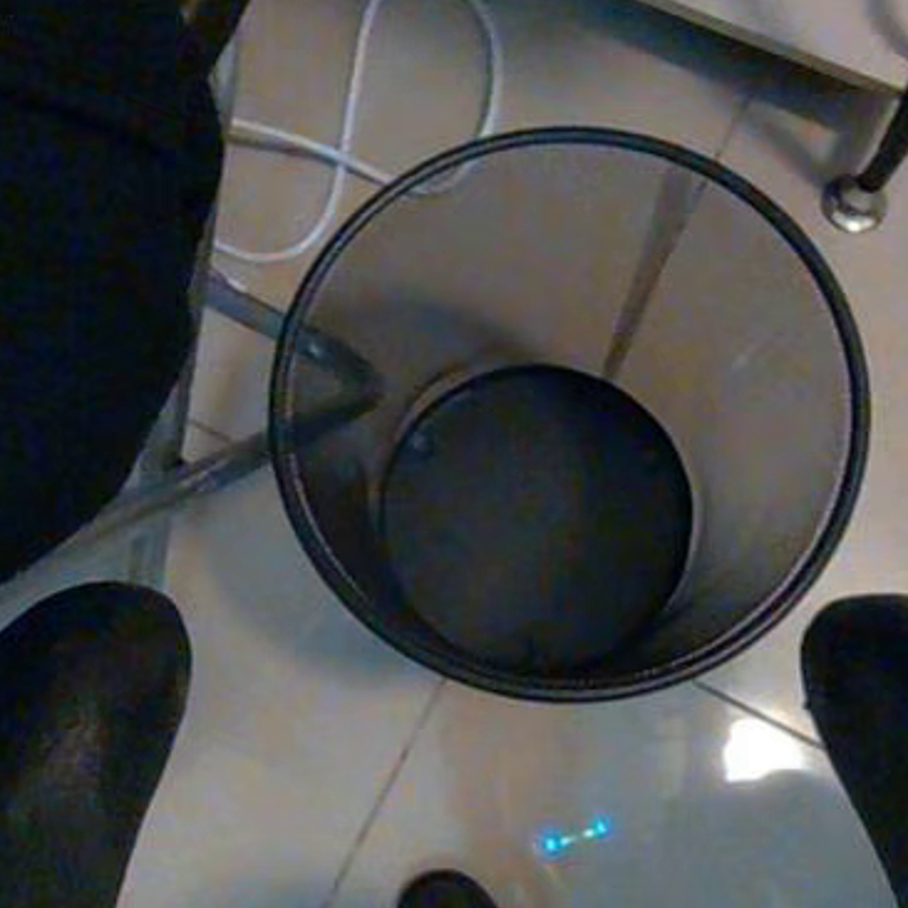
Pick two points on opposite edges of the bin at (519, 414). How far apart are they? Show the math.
True size ≈ 25.6 cm
Edge pixels: (269, 414), (869, 414)
Size in the image = 869 - 269 = 600 px
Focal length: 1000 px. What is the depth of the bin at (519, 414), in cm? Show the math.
Depth = focal length * true size / size in the image = 1000 * 25.6 / 600 = 42.7 cm
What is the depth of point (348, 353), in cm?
53.1
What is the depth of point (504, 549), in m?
0.691
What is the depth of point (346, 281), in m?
0.477
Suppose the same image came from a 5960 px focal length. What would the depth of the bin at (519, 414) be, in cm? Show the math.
Depth = focal length * true size / size in the image = 5960 * 25.6 / 600 = 254.3 cm
